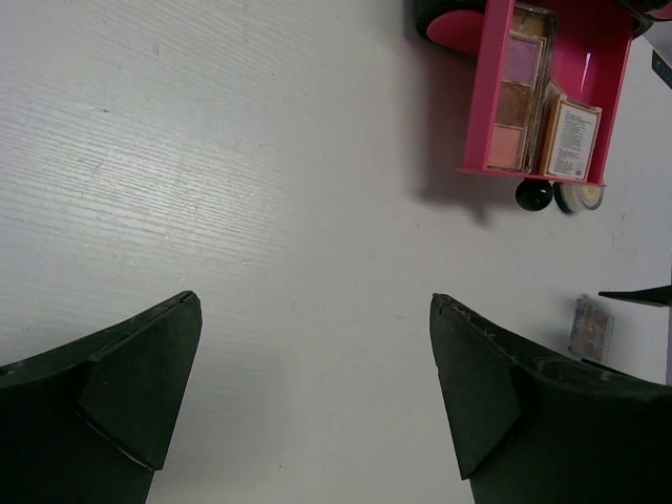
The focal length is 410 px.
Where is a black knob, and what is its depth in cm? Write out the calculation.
Pixel: (533, 194)
Opposite edges: (516, 195), (552, 195)
Size in the image = 552 - 516 = 36 px
Real size ≈ 3.0 cm
Distance = focal length · real size / size in the image = 410 · 3.0 / 36 = 34.2 cm
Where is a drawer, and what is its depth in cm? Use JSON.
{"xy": [604, 63], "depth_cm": 38.3}
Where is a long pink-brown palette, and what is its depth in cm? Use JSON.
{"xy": [512, 89], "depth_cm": 31.9}
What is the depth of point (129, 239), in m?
0.246
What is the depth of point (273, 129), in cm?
29.7
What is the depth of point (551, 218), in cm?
47.6
